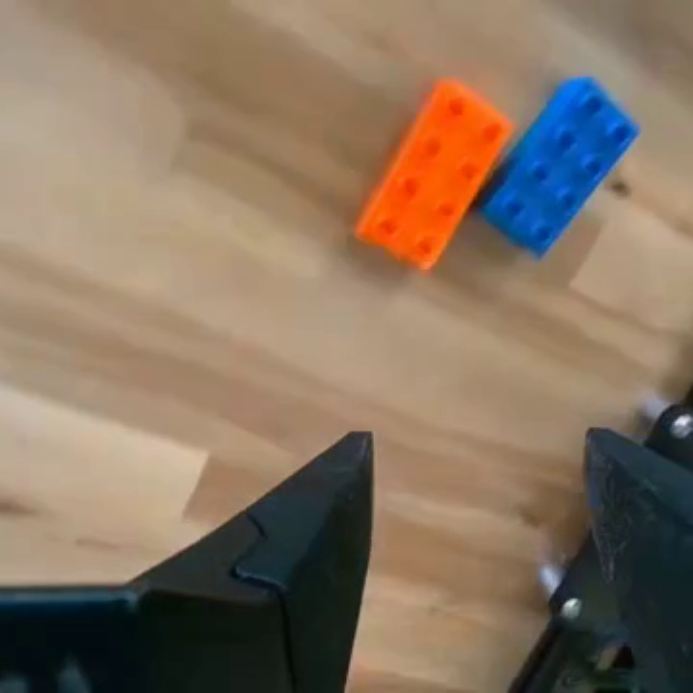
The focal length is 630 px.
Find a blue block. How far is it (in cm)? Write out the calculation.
Pixel: (563, 156)
Edge pixels: (504, 232), (609, 96)
Span in pixels = √((609 − 504)² + (232 − 96)²) = 172 px
Physical span ≈ 6.5 cm
Depth = focal length × physical span / span in pixels = 630 × 6.5 / 172 = 23.8 cm
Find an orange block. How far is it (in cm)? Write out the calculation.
Pixel: (451, 145)
Edge pixels: (392, 250), (480, 97)
Span in pixels = √((480 − 392)² + (250 − 97)²) = 177 px
Physical span ≈ 6.4 cm
Depth = focal length × physical span / span in pixels = 630 × 6.4 / 177 = 22.8 cm
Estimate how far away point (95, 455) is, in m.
0.257
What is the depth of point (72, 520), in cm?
26.2
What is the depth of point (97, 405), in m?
0.251
